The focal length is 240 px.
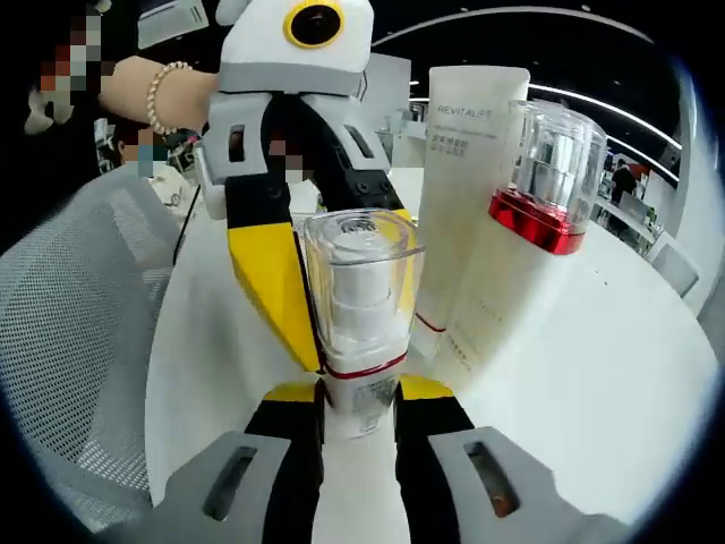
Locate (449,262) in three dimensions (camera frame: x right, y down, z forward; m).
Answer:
(0.049, -0.006, 0.123)

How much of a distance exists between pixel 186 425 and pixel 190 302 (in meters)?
0.138

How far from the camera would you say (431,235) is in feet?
0.424

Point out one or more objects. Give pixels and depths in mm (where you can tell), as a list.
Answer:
- grey mesh chair (79,339)
- white table (590,374)
- clear cap (359,297)
- white tube (466,158): 96 mm

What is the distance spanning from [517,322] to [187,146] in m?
6.717

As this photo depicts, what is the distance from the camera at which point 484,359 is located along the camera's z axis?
96 millimetres

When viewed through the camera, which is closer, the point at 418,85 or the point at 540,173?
the point at 540,173

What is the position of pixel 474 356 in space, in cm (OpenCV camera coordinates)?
(5.5, 4.0, 10.1)

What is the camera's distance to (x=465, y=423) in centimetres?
6.3

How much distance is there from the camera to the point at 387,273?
5.9 cm

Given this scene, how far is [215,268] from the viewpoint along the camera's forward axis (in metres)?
0.257

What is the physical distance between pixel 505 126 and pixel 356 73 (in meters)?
0.082

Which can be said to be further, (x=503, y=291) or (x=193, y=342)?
(x=193, y=342)

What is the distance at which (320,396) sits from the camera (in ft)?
0.297

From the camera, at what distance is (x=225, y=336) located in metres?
0.177

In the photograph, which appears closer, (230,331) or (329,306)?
(329,306)

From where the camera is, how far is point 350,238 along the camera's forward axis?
0.214 feet

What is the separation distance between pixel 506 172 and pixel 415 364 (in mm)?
138
